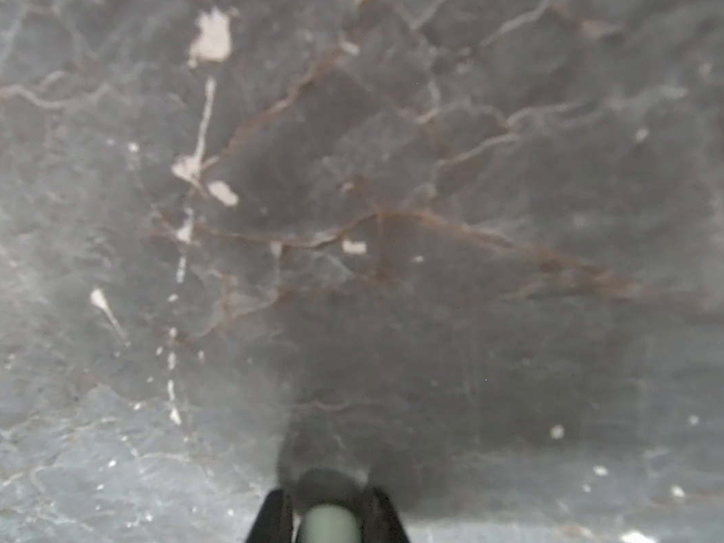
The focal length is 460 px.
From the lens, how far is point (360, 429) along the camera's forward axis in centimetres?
8.8

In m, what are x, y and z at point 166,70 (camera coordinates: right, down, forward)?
(-0.027, -0.026, 0.060)

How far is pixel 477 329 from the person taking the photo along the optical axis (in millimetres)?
76

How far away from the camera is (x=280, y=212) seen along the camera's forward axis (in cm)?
6.9

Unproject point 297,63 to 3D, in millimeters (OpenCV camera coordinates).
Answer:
(-9, -26, 59)

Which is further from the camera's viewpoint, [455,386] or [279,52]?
[455,386]

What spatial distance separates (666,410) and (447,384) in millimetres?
35

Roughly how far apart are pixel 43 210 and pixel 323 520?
7.5 cm

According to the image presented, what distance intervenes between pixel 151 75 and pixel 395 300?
0.155 feet

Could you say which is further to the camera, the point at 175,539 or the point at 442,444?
the point at 175,539

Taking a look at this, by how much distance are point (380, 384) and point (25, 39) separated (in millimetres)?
73

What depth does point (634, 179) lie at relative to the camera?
63 mm

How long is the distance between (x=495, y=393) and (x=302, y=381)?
0.034 metres

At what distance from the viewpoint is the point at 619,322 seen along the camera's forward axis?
7.3 centimetres

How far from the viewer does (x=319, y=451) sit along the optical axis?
0.092 m

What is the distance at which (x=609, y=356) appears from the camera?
0.076 meters

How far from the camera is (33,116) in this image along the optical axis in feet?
0.211

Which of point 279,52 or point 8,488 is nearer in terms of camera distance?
point 279,52

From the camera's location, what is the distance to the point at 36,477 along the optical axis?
105mm

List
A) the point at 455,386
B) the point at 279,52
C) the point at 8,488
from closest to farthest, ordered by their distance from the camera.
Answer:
the point at 279,52 < the point at 455,386 < the point at 8,488

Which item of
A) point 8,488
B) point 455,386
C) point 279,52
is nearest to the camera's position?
point 279,52

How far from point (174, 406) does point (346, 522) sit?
41mm

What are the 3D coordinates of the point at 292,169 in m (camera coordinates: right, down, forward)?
(-0.010, -0.014, 0.065)
